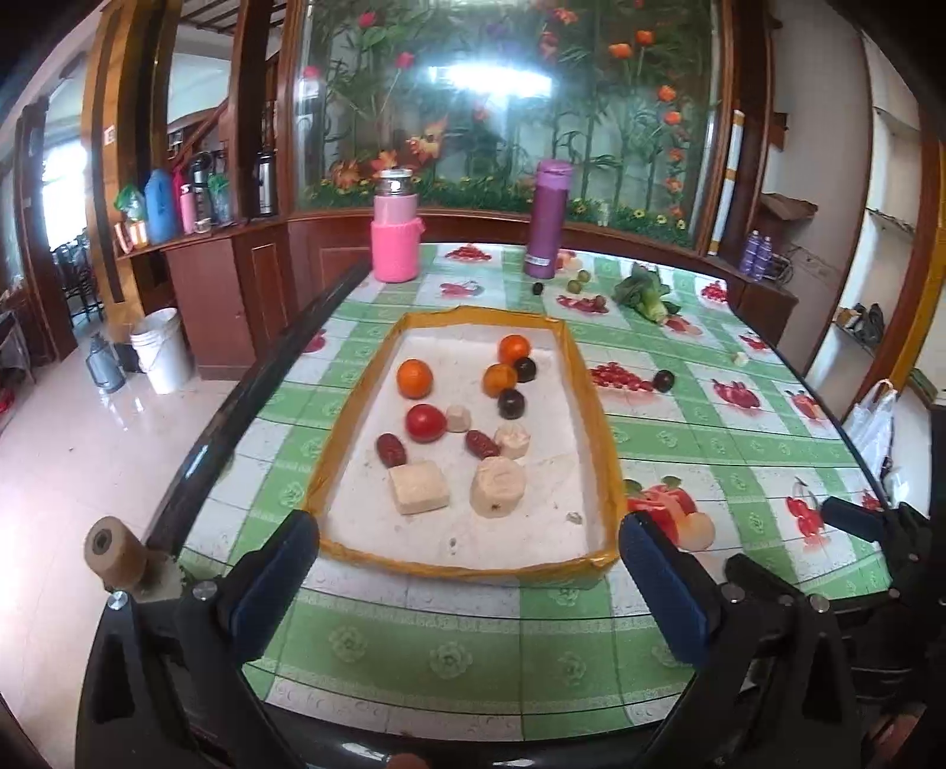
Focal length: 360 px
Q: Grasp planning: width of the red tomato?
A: ~3.3 centimetres
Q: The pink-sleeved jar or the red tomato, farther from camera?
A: The pink-sleeved jar
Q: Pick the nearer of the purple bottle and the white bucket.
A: The purple bottle
